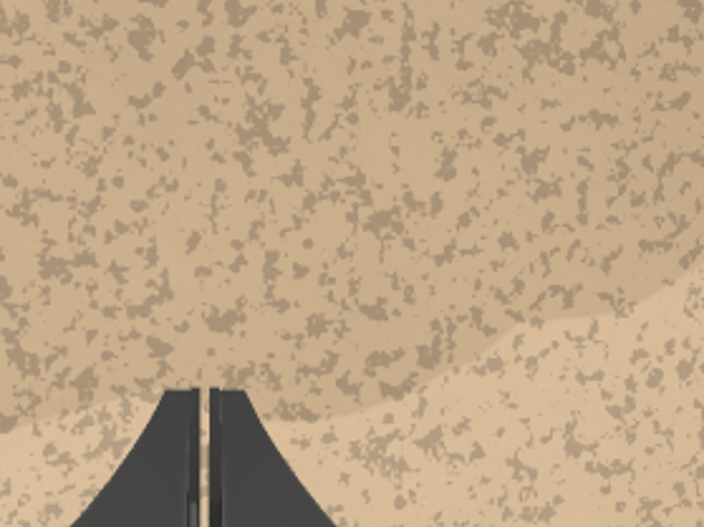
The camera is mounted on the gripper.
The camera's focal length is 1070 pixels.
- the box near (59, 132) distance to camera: 15cm
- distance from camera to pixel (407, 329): 17cm
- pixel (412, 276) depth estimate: 17cm
